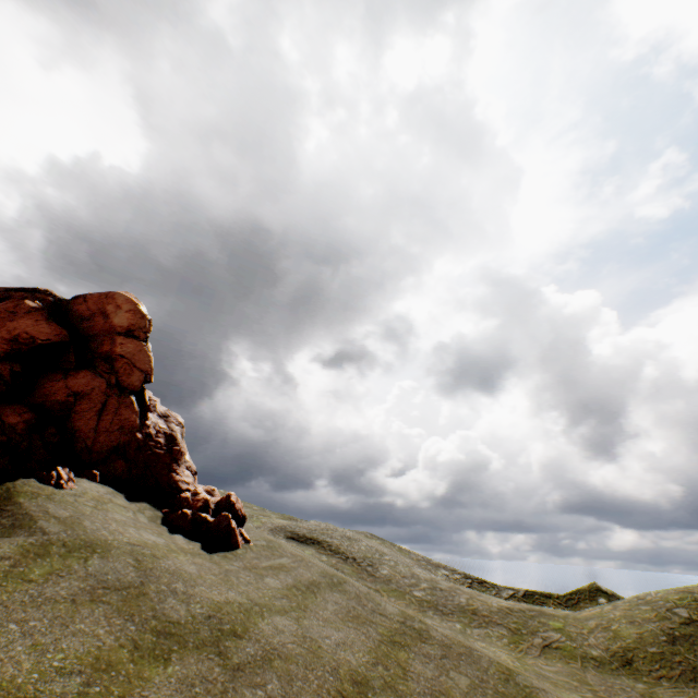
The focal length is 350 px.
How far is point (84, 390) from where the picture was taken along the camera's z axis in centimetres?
1338

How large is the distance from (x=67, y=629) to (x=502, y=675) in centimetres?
1126

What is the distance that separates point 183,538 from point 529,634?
24.4 m

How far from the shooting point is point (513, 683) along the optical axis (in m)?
10.0

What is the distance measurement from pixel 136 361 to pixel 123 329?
1480 mm

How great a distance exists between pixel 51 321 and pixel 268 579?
12.8 m

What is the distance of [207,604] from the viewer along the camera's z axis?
8.38 metres

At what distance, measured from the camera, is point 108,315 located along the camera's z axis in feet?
51.1

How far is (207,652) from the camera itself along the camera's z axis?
7027mm

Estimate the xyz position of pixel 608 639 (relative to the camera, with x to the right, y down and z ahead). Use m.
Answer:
(16.61, 18.63, 22.38)

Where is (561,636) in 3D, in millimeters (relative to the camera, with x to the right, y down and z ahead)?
(14027, 19003, 23078)

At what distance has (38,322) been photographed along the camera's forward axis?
13.4 meters

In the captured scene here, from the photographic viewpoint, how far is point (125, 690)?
18.3 ft

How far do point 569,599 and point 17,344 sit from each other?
2299 inches

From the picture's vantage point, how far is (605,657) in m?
21.0

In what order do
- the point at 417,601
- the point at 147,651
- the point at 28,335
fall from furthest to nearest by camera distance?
the point at 417,601 > the point at 28,335 > the point at 147,651

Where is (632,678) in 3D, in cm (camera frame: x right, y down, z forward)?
(1548, 1805, 1909)

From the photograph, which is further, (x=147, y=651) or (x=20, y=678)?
(x=147, y=651)

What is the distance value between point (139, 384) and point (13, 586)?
984 cm

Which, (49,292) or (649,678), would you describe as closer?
(49,292)

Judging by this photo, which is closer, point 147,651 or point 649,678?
point 147,651

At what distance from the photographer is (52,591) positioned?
6852 millimetres

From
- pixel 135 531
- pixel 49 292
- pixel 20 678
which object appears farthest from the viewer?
pixel 49 292
